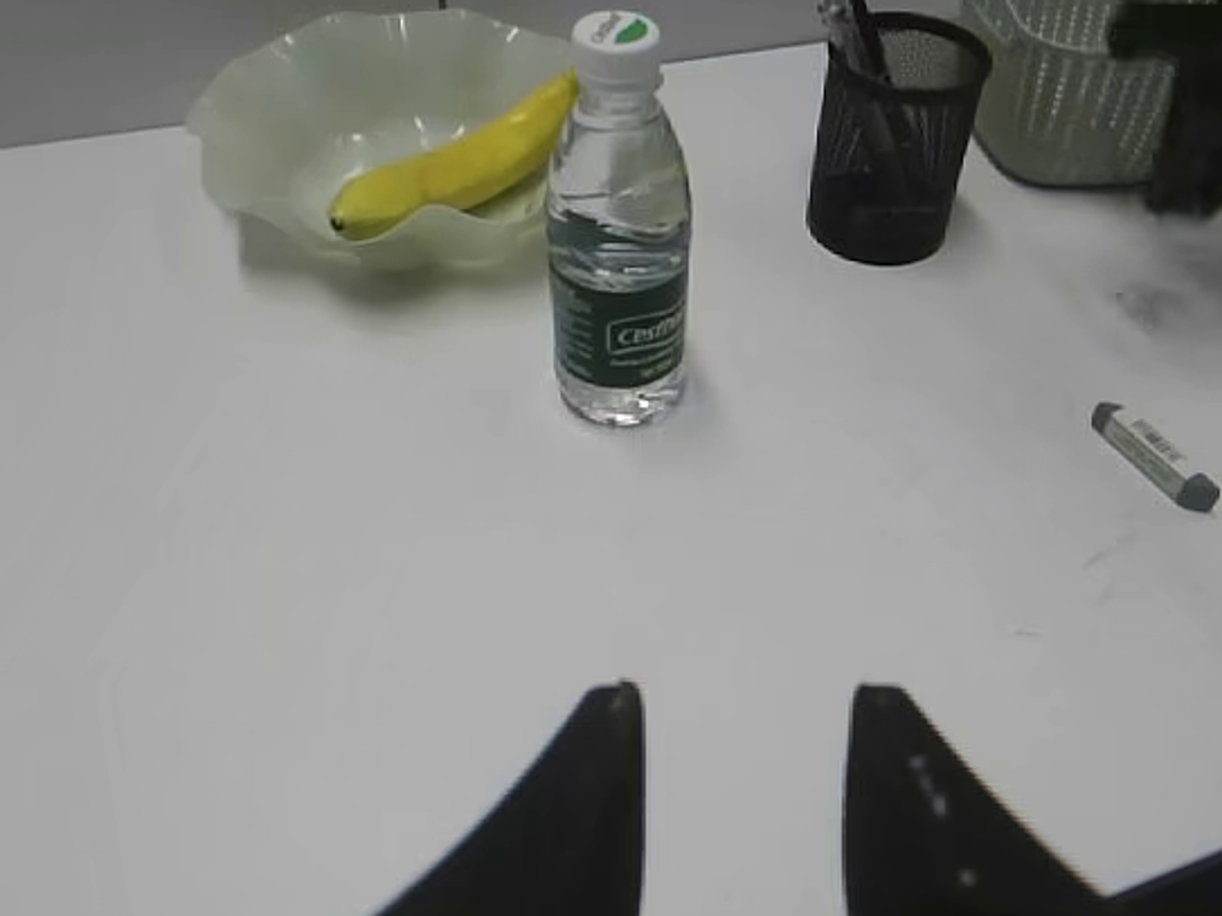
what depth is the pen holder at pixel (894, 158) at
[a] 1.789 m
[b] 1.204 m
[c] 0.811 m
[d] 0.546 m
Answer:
[d] 0.546 m
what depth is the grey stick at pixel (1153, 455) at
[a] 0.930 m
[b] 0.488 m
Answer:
[b] 0.488 m
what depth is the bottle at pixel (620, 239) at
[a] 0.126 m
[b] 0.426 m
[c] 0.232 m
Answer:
[b] 0.426 m
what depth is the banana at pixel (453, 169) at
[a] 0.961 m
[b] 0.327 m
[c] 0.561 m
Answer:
[c] 0.561 m
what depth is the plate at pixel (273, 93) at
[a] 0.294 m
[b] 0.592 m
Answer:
[b] 0.592 m
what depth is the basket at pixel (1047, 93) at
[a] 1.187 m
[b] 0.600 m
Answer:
[b] 0.600 m
